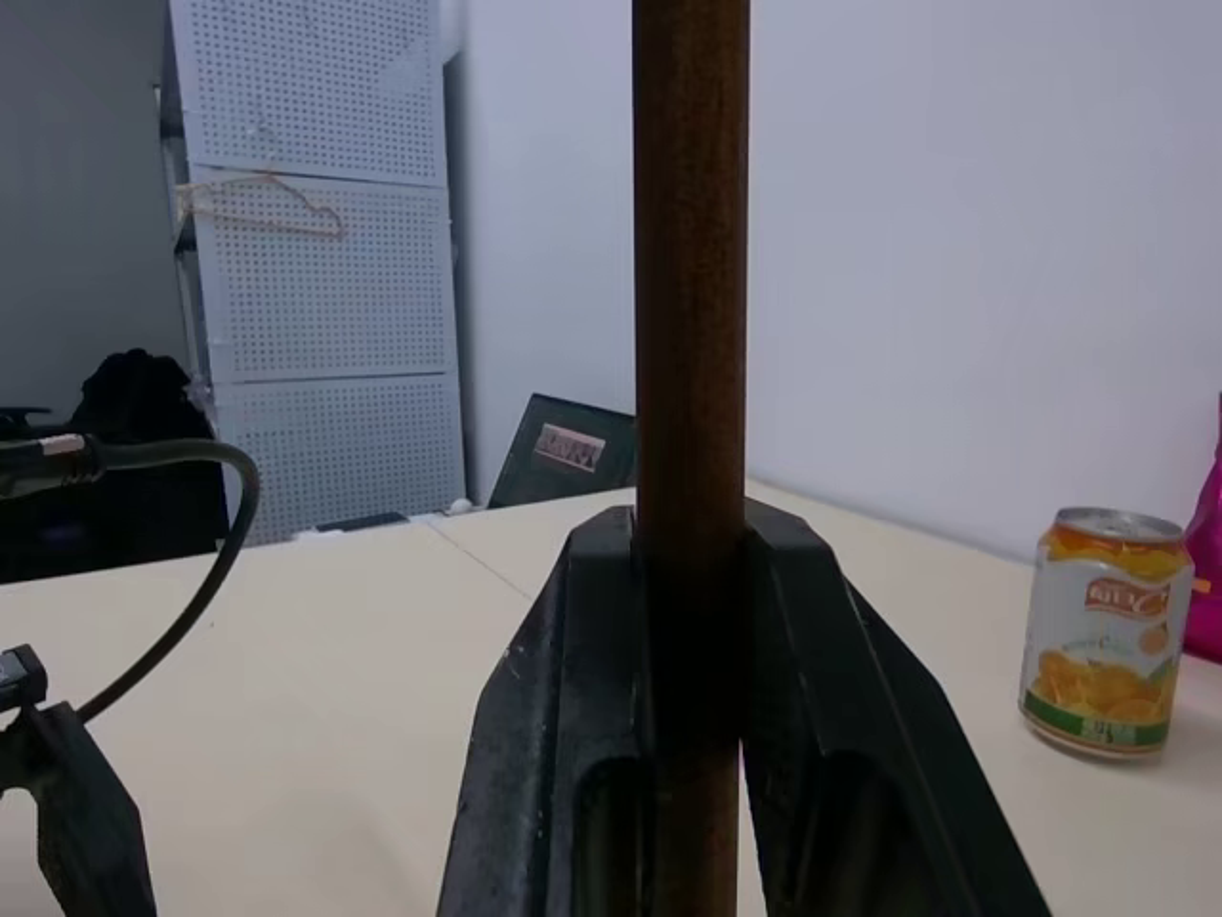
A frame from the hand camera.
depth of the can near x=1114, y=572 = 0.34 m
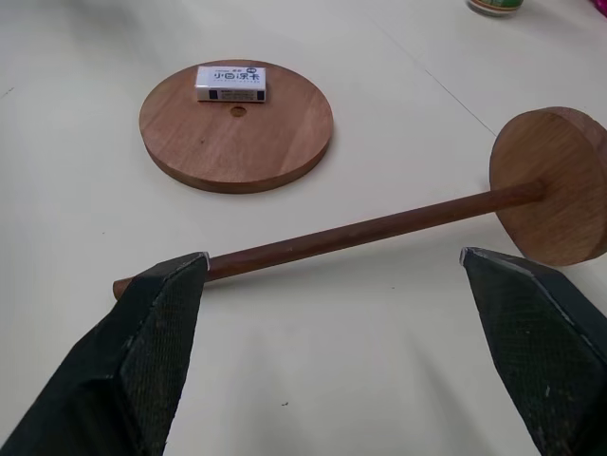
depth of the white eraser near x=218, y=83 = 0.27 m
